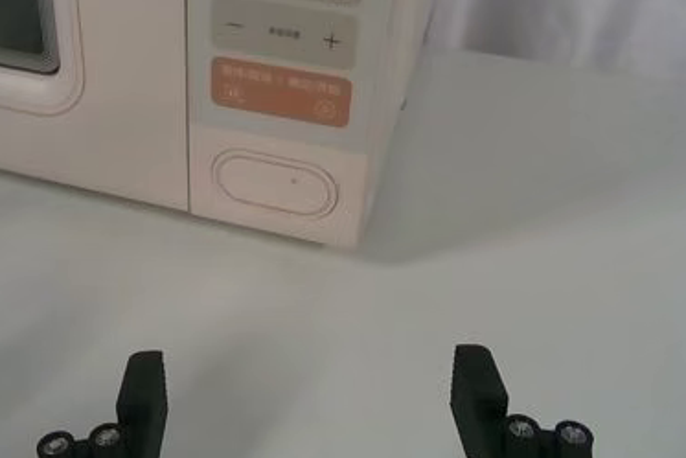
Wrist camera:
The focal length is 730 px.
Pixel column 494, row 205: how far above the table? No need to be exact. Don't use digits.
zero millimetres
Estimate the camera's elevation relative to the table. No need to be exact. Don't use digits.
two hundred thirty-four millimetres
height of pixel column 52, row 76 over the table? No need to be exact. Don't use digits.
seventy-one millimetres
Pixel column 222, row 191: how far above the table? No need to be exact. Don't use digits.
thirty-one millimetres
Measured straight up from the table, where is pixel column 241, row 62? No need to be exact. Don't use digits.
ninety-nine millimetres
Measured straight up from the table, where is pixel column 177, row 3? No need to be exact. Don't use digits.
one hundred nineteen millimetres
